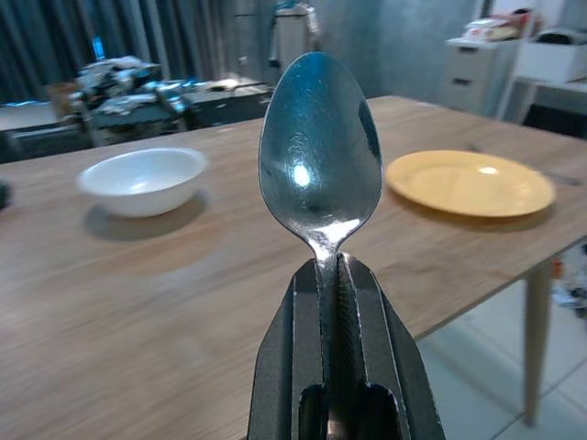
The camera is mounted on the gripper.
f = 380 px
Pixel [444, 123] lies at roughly 0.772 m from the camera.
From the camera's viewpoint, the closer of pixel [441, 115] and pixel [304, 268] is pixel [304, 268].
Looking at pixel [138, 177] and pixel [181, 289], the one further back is pixel [138, 177].
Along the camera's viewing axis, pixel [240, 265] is 0.353 m out.
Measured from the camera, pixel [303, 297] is 0.083 m away.
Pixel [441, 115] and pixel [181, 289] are 0.700 m apart.
